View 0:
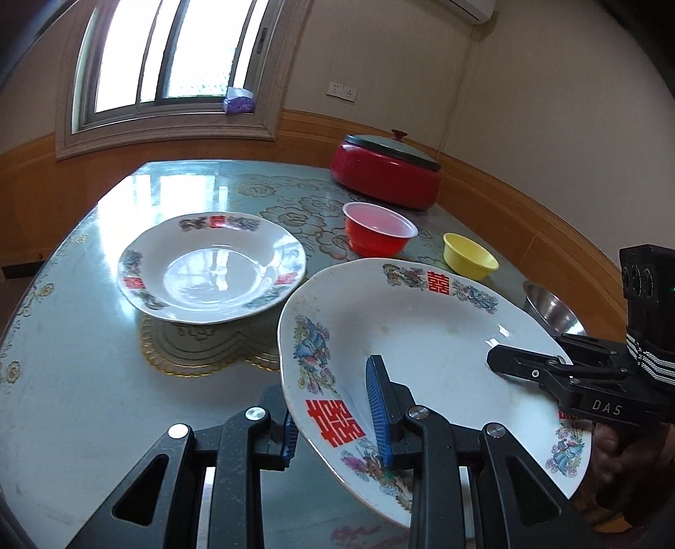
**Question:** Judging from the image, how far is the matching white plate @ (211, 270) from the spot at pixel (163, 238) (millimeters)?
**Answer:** 79

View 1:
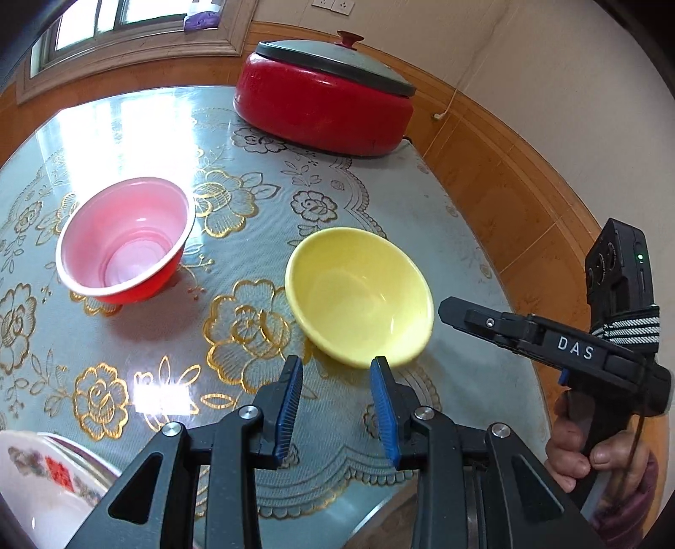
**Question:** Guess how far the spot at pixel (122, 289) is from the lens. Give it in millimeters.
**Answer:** 113

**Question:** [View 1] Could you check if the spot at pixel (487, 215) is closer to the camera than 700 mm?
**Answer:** no

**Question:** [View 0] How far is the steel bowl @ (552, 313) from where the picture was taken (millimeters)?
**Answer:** 348

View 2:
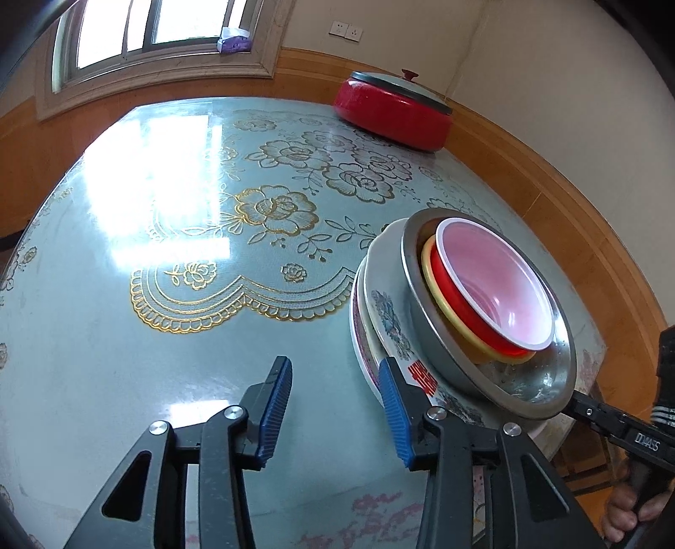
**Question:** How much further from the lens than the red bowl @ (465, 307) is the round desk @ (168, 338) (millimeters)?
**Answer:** 23

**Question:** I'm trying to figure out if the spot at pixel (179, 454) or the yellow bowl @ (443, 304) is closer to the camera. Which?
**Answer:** spot at pixel (179, 454)

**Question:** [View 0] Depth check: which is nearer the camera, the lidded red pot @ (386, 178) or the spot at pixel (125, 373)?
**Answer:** spot at pixel (125, 373)

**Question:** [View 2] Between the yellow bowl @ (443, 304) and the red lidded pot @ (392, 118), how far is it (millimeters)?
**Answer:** 557

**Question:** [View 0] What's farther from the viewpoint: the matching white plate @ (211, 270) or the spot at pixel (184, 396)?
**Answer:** matching white plate @ (211, 270)

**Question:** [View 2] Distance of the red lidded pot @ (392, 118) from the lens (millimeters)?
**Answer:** 495

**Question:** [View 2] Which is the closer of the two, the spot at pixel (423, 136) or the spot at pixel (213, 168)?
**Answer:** spot at pixel (213, 168)

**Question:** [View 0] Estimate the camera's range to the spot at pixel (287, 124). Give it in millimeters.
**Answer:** 1163

